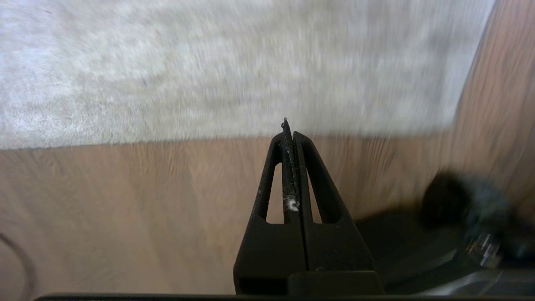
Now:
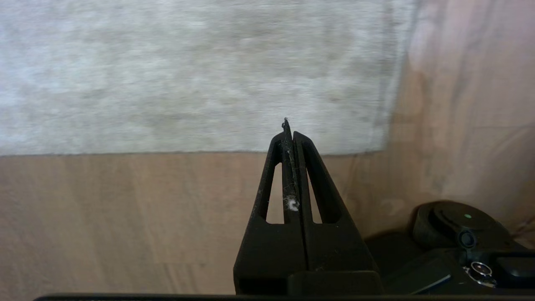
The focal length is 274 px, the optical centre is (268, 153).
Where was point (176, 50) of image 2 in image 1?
[241, 30]
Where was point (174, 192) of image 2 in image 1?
[231, 177]
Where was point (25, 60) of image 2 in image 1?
[81, 47]
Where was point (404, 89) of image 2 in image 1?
[479, 63]
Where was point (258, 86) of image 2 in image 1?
[325, 66]
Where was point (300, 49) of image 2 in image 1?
[374, 24]
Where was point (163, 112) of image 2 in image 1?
[224, 96]
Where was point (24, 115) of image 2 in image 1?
[79, 105]
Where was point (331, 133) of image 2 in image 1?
[400, 113]
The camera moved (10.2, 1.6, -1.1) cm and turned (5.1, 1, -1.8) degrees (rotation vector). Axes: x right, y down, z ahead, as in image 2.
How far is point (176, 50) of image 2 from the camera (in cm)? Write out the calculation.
Match in image 1: (241, 30)
Lens distortion: small
With the camera's turn undone = (241, 30) rotated by (-5.1, -1, 1.8) degrees = (241, 57)
Shift in x = 241 - 176 = 65 px
Pixels from centre = 241 - 268 = -27 px
Depth = (focal length * move right - pixels from centre * move ahead) / shift = (274 * 10.2 - (-27) * (-1.1)) / 65 = (2794.8 - 29.7) / 65 = 2765.1 / 65 = 42.5 cm
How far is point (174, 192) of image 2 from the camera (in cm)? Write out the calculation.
Match in image 1: (231, 177)
Lens distortion: small
With the camera's turn undone = (231, 177) rotated by (-5.1, -1, 1.8) degrees = (225, 201)
Shift in x = 225 - 174 = 51 px
Pixels from centre = 225 - 268 = -43 px
Depth = (focal length * move right - pixels from centre * move ahead) / shift = (274 * 10.2 - (-43) * (-1.1)) / 51 = (2794.8 - 47.3) / 51 = 2747.5 / 51 = 53.9 cm
